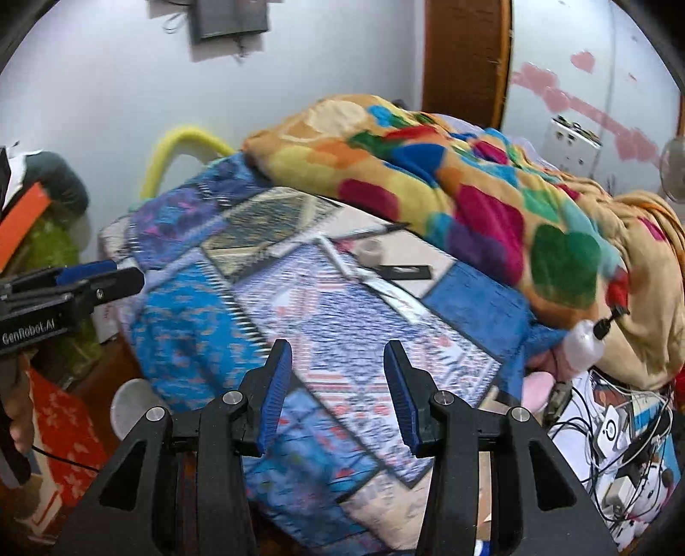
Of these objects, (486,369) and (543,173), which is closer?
(486,369)

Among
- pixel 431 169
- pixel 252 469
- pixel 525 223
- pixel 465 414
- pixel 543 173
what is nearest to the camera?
pixel 465 414

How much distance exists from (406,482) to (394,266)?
0.268m

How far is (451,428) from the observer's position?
0.203 feet

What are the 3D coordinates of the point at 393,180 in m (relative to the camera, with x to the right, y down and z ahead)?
(0.111, -0.195, 0.465)

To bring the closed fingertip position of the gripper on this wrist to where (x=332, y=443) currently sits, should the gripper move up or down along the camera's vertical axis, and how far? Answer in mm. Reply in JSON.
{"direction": "down", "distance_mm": 114}

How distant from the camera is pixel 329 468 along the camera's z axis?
0.199 meters

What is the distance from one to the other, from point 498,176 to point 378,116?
17.49 inches

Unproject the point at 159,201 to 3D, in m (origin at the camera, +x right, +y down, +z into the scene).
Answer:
(-0.402, -0.189, 0.490)

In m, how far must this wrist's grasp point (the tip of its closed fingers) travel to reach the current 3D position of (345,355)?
0.154

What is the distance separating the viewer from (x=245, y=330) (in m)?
0.305

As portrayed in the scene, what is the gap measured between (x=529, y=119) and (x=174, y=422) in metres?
2.167

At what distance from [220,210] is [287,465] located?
0.458 m

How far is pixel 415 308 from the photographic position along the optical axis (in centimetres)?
31.1

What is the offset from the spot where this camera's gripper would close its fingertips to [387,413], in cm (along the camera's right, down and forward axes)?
(5.1, 9.0, 10.2)

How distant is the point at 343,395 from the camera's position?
0.811 ft

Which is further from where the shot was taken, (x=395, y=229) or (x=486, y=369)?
(x=395, y=229)

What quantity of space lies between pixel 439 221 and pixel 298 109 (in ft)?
4.767

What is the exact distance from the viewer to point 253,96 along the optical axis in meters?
1.122

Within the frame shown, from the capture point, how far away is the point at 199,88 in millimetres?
877

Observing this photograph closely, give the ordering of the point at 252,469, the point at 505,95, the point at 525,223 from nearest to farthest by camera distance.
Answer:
the point at 252,469, the point at 525,223, the point at 505,95

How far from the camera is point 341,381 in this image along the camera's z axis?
25.8 cm

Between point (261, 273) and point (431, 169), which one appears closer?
point (261, 273)

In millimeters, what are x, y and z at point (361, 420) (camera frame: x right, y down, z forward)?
(27, 131, 229)

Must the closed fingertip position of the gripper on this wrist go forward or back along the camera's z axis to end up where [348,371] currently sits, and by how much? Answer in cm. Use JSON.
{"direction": "forward", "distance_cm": 13.6}

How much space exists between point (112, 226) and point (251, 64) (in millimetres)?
1145

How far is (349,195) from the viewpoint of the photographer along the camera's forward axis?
0.501m
